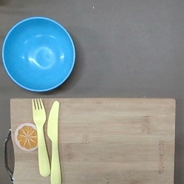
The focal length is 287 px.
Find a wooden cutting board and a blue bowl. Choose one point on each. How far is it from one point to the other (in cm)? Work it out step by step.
Wooden cutting board: at (111, 153), depth ≈ 57.5 cm
Blue bowl: at (38, 53), depth ≈ 56.0 cm
Offset across the image ≈ 24.3 cm
Depth offset = 57.5 - 56.0 = 1.5 cm
Distance = √(offset across the image² + depth offset²) = √(24.3² + 1.5²) = 24.3 cm
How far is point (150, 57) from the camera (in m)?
0.57
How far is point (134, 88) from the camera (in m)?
0.58
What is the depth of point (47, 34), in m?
0.55
